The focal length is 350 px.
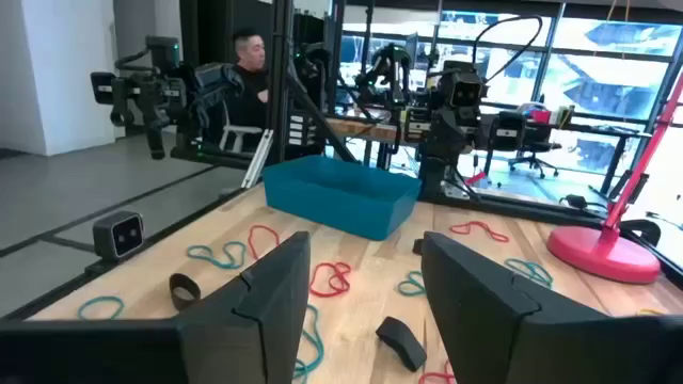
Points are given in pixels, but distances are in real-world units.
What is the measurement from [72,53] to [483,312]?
14.248 ft

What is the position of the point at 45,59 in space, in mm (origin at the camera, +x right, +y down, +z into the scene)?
(-2665, -1194, 3109)

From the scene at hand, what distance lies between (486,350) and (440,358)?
291 mm

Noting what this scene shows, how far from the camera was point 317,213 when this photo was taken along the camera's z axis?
583mm

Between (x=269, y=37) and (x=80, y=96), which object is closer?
(x=269, y=37)

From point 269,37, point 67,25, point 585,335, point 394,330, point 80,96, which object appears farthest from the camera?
point 80,96

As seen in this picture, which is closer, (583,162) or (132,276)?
(132,276)

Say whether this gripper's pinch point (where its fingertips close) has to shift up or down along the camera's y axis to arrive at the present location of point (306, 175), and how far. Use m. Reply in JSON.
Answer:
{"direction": "up", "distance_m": 0.052}

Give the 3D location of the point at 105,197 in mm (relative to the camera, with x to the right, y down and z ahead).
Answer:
(-1792, 52, 2629)

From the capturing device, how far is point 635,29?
3121mm

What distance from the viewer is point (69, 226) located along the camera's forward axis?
2160 mm

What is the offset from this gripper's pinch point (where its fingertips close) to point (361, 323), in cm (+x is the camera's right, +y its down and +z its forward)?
(1.2, 12.0, 25.3)

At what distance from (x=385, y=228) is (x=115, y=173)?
3.42m

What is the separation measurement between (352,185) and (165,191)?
101.65 inches

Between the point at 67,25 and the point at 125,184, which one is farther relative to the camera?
the point at 67,25

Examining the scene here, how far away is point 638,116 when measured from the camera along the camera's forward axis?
3271 millimetres

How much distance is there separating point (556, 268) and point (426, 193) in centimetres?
29.5

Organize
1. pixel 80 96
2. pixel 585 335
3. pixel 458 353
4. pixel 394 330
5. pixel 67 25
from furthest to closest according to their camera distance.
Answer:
1. pixel 80 96
2. pixel 67 25
3. pixel 394 330
4. pixel 458 353
5. pixel 585 335

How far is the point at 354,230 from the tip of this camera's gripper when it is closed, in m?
0.45

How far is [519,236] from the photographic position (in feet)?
2.05

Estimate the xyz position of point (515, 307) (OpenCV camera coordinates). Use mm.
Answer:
(32, 21, 62)

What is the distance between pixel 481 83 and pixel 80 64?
4.11m

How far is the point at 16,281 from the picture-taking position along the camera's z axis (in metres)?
1.63

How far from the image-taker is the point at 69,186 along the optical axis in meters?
2.78

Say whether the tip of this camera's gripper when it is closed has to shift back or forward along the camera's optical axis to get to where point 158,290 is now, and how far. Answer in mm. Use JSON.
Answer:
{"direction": "forward", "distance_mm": 269}

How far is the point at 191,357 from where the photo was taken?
1.37 inches

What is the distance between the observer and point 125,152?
387.2 cm
